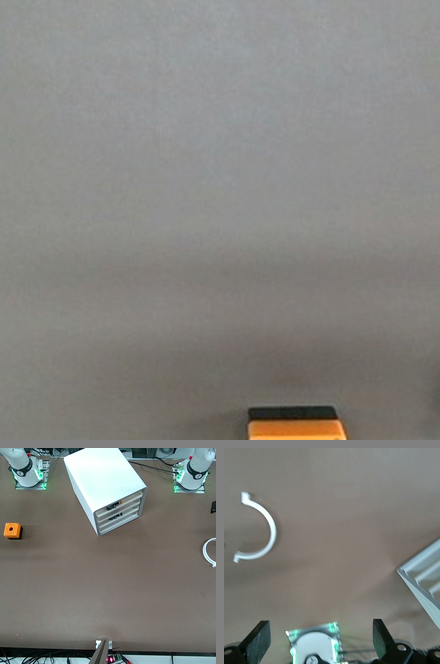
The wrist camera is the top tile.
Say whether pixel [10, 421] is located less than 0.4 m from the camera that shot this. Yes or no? no
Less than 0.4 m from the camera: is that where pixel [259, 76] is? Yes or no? no
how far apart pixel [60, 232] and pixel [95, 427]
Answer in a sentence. The vector from pixel [60, 232] to pixel [95, 427] has a length of 0.161 m.
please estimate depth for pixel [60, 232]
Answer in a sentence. The distance from the camera to pixel [60, 232] is 0.620 m.
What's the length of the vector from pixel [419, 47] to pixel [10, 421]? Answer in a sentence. A string stretched from pixel [419, 47] to pixel [10, 421] would measure 0.444 m.
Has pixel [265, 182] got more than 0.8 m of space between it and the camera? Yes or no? no
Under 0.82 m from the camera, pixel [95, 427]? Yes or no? yes
